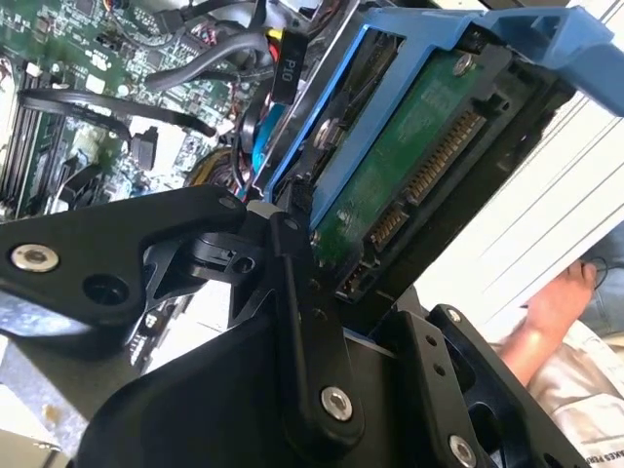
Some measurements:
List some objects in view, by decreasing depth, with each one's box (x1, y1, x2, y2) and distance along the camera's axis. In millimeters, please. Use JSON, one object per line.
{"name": "green computer motherboard", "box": [0, 0, 252, 199], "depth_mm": 304}
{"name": "black cable", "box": [211, 19, 246, 33], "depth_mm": 292}
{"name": "black cable", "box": [229, 114, 245, 189], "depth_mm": 277}
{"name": "black cable", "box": [238, 82, 272, 154], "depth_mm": 235}
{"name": "black cable", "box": [19, 89, 216, 137], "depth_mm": 199}
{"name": "black cable", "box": [20, 94, 132, 147], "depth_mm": 182}
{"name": "black cable", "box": [144, 32, 269, 91], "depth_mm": 147}

